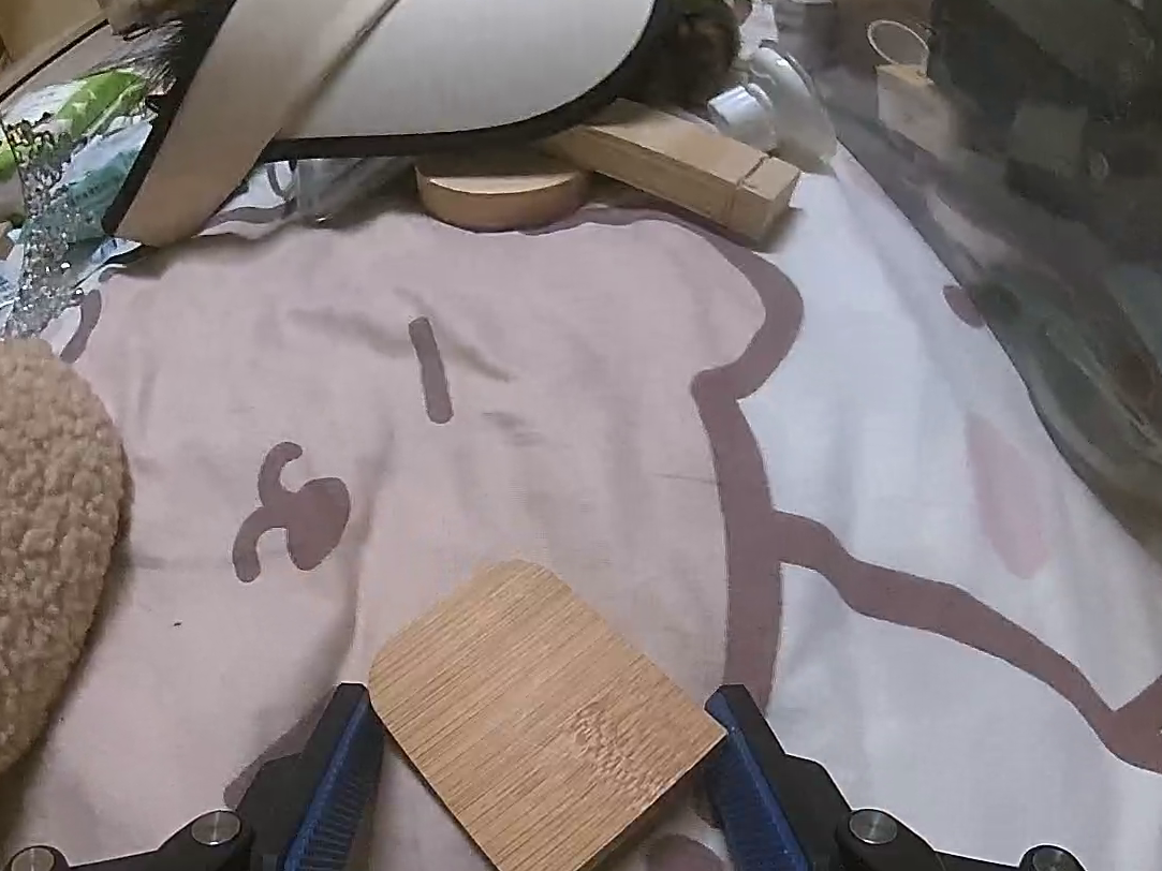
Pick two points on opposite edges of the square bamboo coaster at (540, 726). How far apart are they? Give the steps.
Real size ≈ 4.2 cm
Edges: (440, 800), (624, 639)
Apparent size = √((624 − 440)² + (800 − 639)²) = 244 px
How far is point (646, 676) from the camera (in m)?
0.109
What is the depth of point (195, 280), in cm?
21.3
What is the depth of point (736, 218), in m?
0.194
